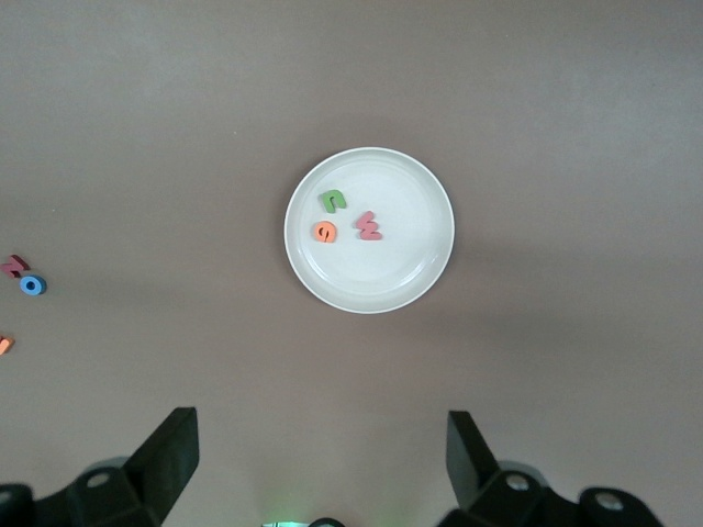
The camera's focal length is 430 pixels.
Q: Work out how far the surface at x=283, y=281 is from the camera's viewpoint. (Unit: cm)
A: About 53.3 cm from the camera.
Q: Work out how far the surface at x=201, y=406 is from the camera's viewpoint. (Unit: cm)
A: About 58.1 cm from the camera.
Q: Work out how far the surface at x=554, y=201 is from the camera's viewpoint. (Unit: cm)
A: About 51.1 cm from the camera.
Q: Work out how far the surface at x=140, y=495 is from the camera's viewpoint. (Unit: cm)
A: About 11.2 cm from the camera.
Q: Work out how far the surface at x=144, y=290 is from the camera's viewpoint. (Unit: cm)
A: About 53.2 cm from the camera.
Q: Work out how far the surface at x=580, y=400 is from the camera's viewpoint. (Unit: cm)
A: About 58.7 cm from the camera.
